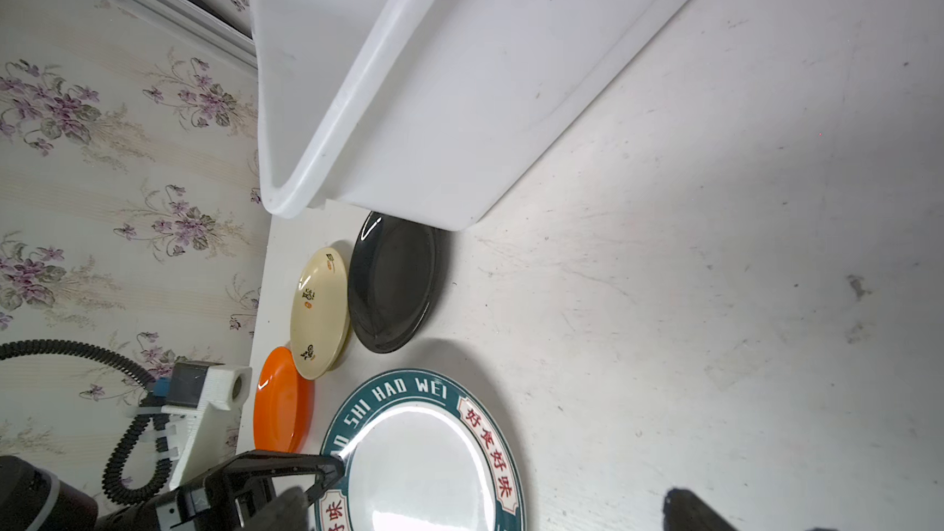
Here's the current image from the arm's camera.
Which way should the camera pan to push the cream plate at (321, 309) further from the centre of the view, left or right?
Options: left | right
right
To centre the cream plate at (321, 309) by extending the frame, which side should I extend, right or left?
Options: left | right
left
